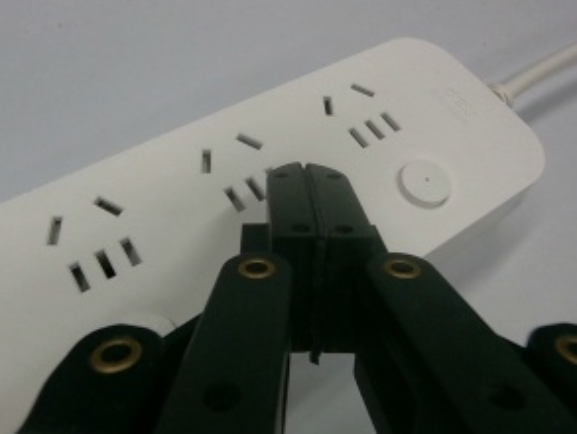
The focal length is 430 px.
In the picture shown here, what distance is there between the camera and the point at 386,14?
21.2 centimetres

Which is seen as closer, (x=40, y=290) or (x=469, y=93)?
(x=40, y=290)

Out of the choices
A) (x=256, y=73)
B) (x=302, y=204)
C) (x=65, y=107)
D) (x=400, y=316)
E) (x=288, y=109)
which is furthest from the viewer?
(x=256, y=73)

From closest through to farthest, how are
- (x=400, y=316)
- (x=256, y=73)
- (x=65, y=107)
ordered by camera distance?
(x=400, y=316) < (x=65, y=107) < (x=256, y=73)

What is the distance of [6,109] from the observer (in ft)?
0.52

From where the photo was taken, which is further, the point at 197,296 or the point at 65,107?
the point at 65,107

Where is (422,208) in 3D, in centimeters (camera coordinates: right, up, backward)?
(3.7, 0.2, -12.0)

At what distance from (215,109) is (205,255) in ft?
0.27

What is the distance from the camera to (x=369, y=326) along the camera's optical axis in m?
0.08

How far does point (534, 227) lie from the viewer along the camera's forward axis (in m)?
0.16

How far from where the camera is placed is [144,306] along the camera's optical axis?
0.10 m

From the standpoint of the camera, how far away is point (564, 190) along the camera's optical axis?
169 mm

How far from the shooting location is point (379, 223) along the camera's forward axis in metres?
0.12

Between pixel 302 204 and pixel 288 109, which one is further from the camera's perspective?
pixel 288 109

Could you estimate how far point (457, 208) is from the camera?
0.399 feet

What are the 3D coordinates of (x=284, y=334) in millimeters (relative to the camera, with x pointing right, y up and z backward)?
(-1, -17, -63)

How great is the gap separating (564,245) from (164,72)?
0.17m

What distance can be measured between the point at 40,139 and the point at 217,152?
79mm

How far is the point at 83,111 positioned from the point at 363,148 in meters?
0.11

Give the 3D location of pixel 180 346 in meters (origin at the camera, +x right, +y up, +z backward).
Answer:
(-0.018, -0.021, -0.069)

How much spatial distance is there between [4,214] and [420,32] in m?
0.19

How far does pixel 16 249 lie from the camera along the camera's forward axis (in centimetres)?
9.8

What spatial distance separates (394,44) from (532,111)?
3.13 inches
